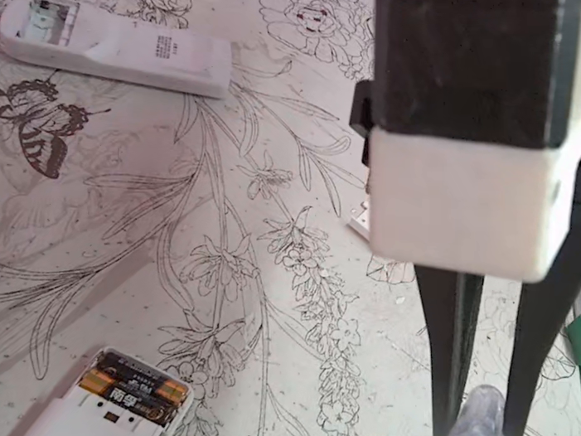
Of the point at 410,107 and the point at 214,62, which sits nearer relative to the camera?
the point at 410,107

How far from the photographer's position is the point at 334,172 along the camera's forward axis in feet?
1.46

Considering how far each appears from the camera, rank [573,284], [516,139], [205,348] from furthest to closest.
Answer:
[205,348] → [573,284] → [516,139]

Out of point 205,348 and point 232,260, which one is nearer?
point 205,348

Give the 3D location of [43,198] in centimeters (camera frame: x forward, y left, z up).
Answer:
(38.5, 13.8, 1.1)

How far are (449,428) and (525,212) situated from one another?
4.42 inches

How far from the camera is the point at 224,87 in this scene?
45.6 centimetres

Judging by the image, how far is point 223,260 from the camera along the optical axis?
1.250ft

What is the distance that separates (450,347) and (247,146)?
30.1cm

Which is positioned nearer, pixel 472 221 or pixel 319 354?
pixel 472 221

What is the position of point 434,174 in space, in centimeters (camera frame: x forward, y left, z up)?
(8.2, -2.2, 0.6)

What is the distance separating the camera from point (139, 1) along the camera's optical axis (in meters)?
0.51

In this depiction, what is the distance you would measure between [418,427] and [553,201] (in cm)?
29.2

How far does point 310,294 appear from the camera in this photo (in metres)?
0.38

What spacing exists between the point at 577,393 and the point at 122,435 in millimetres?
290

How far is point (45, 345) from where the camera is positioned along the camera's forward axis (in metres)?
0.33

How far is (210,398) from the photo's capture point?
33.0 cm

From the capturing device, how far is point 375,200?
0.09 metres

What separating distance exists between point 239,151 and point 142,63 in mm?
89

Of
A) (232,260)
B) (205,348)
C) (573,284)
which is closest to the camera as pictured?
(573,284)

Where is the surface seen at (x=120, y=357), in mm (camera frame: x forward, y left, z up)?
(321, 80, -66)

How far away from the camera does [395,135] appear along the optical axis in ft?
0.27

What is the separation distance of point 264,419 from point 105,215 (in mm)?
153
